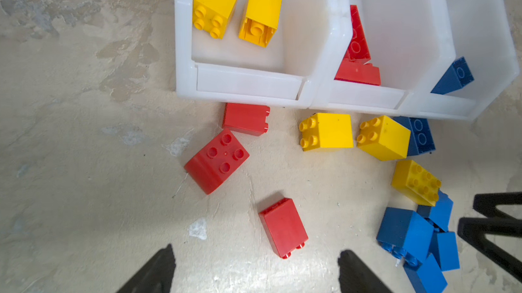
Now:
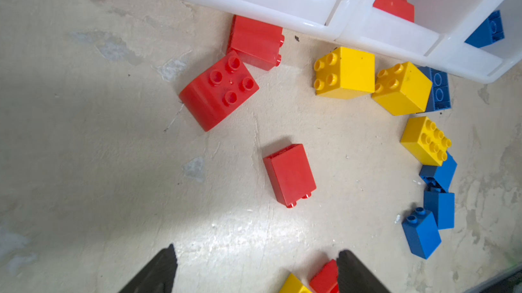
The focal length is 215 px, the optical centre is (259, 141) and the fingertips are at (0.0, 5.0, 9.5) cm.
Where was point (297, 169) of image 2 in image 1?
[288, 222]
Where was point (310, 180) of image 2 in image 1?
[301, 231]
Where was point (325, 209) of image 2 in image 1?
[321, 256]
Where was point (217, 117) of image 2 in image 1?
[215, 183]
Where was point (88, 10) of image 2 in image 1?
[115, 109]
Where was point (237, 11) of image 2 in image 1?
[223, 100]
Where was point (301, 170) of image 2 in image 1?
[292, 223]
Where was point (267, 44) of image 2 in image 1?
[254, 117]
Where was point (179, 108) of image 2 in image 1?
[184, 177]
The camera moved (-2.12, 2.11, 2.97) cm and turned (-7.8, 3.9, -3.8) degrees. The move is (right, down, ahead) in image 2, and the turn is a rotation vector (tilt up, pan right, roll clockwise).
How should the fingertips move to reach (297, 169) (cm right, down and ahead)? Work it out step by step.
Same point in image 1: (288, 222)
Lens distortion: small
Without the rotation = (288, 222) rotated by (7.8, -3.9, 3.8) degrees = (268, 191)
Shift in x = 268 - 297 = -29 px
Pixels from centre = 268 - 259 = 9 px
Depth = (focal length * move right - pixels from centre * move ahead) / shift = (215 * (-2.12) - 9 * 2.97) / (-29) = (-455.8 - 26.73) / (-29) = -482.53 / (-29) = 16.6 cm
Right of the camera: about 3.0 cm
Down from the camera: about 2.0 cm
From the fingertips = (right, down, depth) - fingertips = (3.0, 2.0, 16.6) - (0.0, 5.0, 9.5) = (3.0, -3.0, 7.1) cm
Between the fingers? no
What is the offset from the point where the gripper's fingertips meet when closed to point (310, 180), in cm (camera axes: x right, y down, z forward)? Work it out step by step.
Same point in image 1: (301, 231)
Lens distortion: small
Without the rotation = (301, 231) rotated by (7.8, -3.9, 3.8) degrees = (280, 200)
Shift in x = 280 - 310 = -30 px
Pixels from centre = 280 - 259 = 21 px
Depth = (focal length * move right - pixels from centre * move ahead) / shift = (215 * (-2.12) - 21 * 2.97) / (-30) = (-455.8 - 62.37) / (-30) = -518.17 / (-30) = 17.3 cm
Right of the camera: about 4.1 cm
Down from the camera: about 2.9 cm
From the fingertips = (right, down, depth) - fingertips = (4.1, 2.9, 17.3) - (0.0, 5.0, 9.5) = (4.1, -2.1, 7.8) cm
Between the fingers? no
